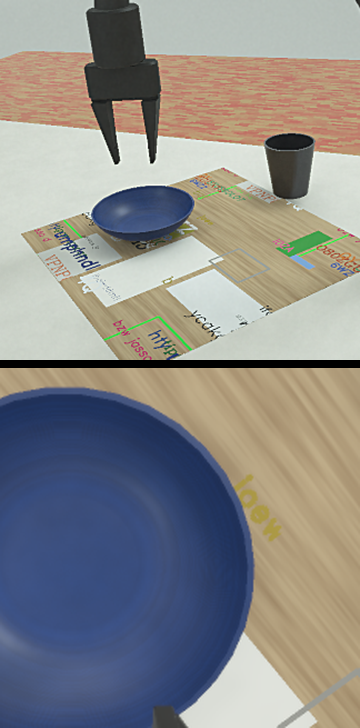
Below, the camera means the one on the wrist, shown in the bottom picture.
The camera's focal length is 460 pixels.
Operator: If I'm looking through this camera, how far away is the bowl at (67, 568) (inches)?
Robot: 9.3
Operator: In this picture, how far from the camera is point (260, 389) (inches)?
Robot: 9.4
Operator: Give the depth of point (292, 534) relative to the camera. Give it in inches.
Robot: 10.2
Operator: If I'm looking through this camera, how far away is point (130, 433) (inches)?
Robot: 8.2
